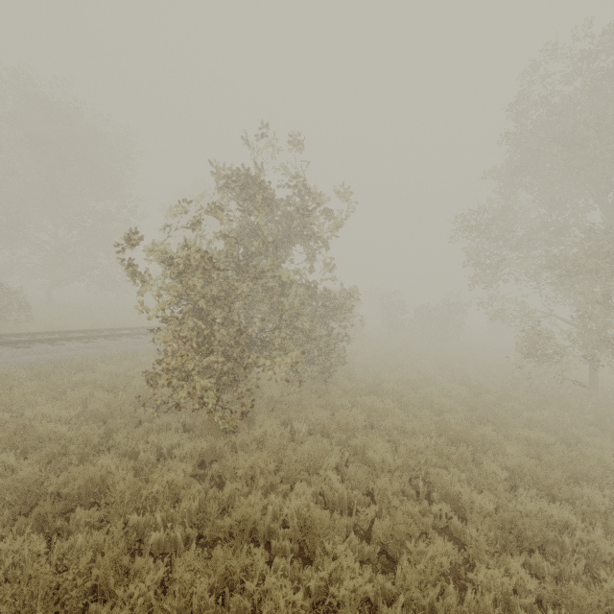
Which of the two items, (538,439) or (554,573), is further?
(538,439)

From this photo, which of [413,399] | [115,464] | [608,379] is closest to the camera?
[115,464]

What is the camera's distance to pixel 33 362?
9984mm

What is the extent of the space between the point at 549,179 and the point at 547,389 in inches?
397

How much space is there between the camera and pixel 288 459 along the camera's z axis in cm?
566

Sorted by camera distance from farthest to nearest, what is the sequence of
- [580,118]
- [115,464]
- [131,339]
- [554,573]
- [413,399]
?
1. [131,339]
2. [580,118]
3. [413,399]
4. [115,464]
5. [554,573]

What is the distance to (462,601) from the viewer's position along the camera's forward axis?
3779 mm

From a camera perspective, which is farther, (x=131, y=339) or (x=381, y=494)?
(x=131, y=339)

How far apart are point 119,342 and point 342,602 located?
13110 mm

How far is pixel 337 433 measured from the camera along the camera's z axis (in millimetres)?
7230

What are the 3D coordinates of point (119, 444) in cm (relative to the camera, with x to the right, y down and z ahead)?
(-357, 262, 584)

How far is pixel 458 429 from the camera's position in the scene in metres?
7.84

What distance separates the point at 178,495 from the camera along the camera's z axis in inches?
203

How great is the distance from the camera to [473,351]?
22.6m

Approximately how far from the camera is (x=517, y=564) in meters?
3.90

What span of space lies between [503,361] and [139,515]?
20012mm

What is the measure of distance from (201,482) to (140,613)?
251 cm

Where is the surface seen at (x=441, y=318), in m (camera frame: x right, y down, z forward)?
(11.89, 1.06, 27.08)

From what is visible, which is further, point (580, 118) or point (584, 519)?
point (580, 118)

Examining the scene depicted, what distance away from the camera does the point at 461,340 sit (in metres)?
29.9

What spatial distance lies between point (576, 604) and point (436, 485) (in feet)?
6.82

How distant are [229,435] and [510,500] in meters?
5.61

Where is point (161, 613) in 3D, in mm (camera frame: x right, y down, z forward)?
(-1454, 3066, 3070)
